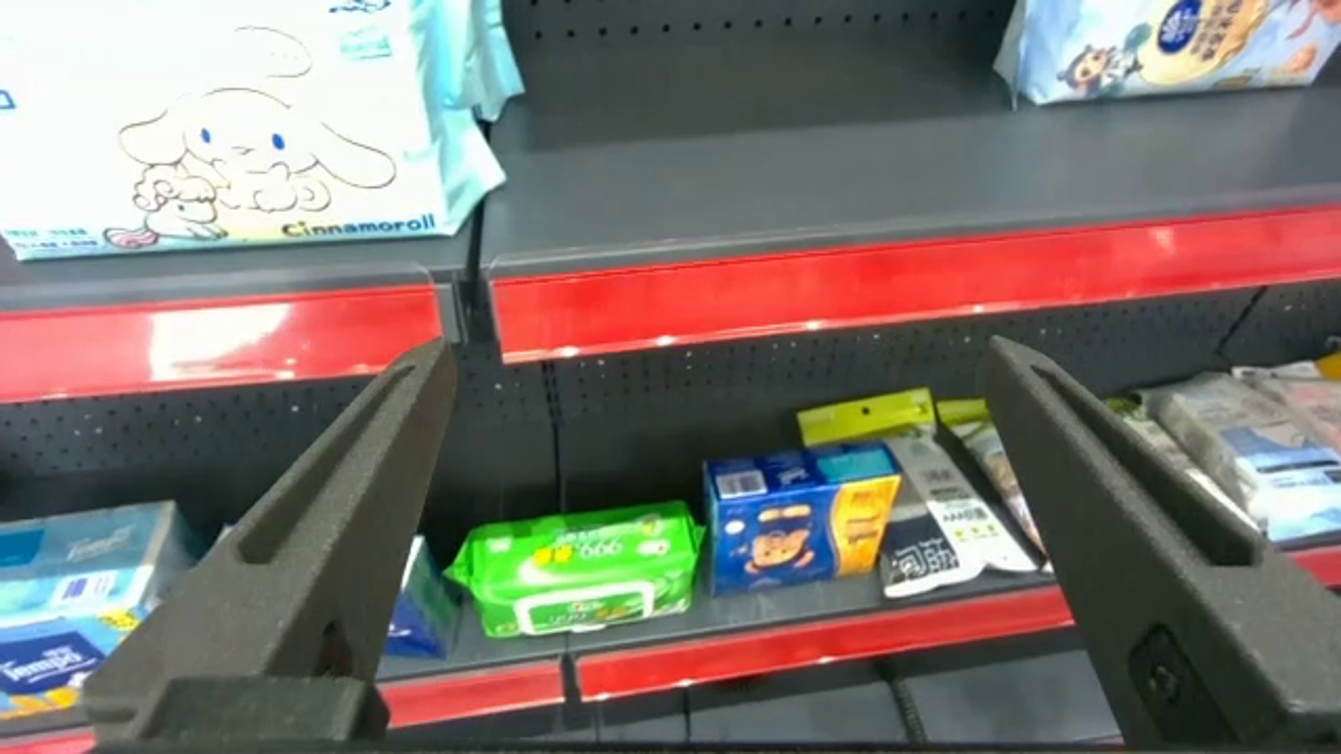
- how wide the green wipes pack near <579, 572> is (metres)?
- ~0.099 m
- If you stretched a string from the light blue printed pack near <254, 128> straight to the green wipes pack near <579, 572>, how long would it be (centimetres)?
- ~39.1 cm
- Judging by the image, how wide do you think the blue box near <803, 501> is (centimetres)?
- ~15.9 cm
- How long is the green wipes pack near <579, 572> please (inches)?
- ~7.6 in
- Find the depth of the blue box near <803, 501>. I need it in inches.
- ~22.5 in
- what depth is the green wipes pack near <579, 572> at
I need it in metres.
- ~0.566 m
